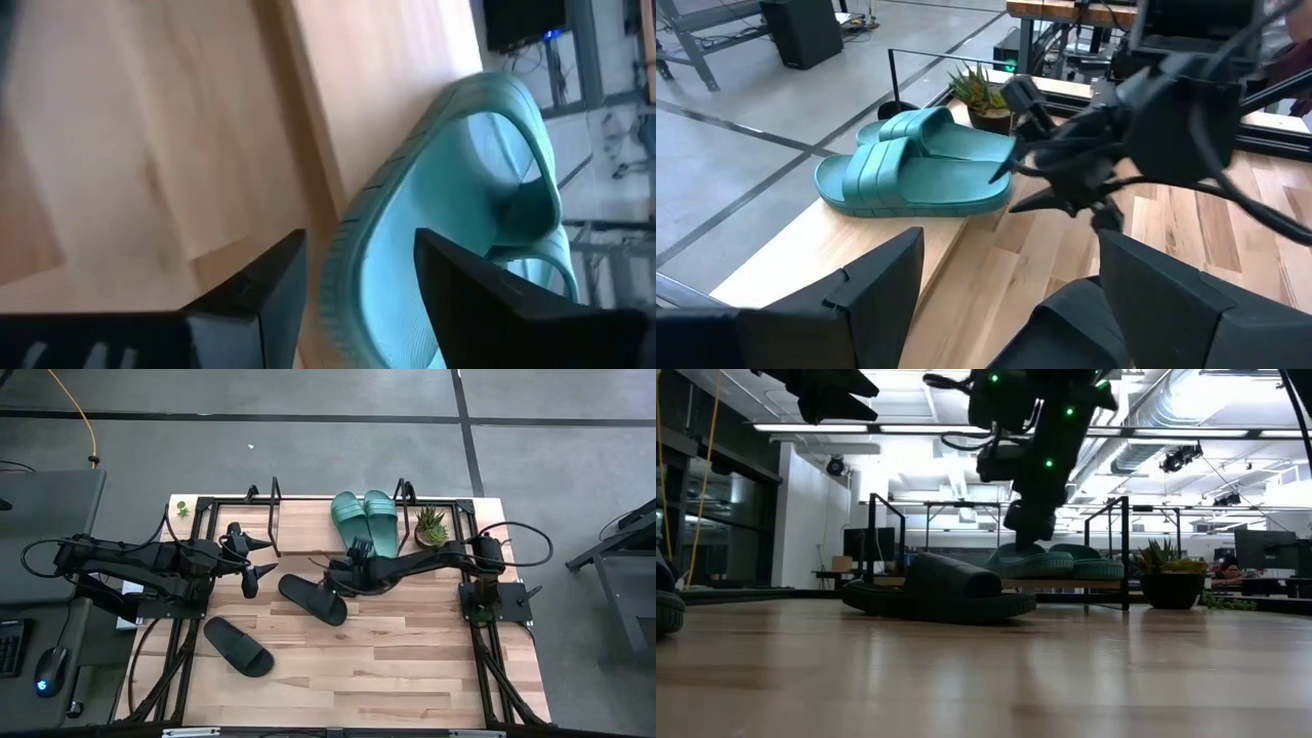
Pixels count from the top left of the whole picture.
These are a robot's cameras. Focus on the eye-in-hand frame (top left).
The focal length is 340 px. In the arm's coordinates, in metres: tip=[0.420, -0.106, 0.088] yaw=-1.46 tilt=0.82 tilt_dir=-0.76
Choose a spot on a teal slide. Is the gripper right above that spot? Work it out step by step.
Teal slide: at (462, 175)
Spot straight below the gripper: (240, 235)
Gap right in the picture ≈ 0.128 m
Gap up in the picture ≈ 0.040 m
Picture right, in the arm's axes = (cos(yaw), sin(yaw)) = (cos(-1.46), sin(-1.46)) = (0.111, -0.994)
Picture up, in the arm's axes = (-sin(yaw), cos(yaw)) = (0.994, 0.111)
Move = gap right × picture right + gap up × picture up = 0.128 × (0.111, -0.994) + 0.040 × (0.994, 0.111) = (0.054, -0.123) m
Target = tip + move = (0.420, -0.106) + (0.054, -0.123) = (0.474, -0.229) m
Distance to move = √(0.054² + (-0.123)²) = 0.134 m
Lined up (within 0.02 m)? 0.134 ≥ 0.02, so no
